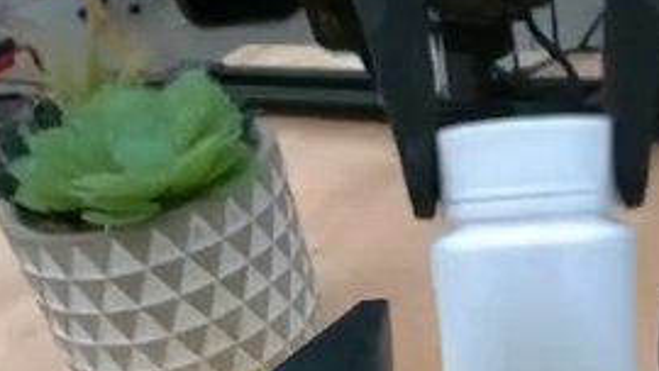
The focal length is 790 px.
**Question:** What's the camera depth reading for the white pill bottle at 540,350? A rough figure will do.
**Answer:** About 14cm.

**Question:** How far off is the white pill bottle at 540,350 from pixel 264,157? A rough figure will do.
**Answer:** About 25cm.

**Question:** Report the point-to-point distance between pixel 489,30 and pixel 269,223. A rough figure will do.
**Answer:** About 34cm.

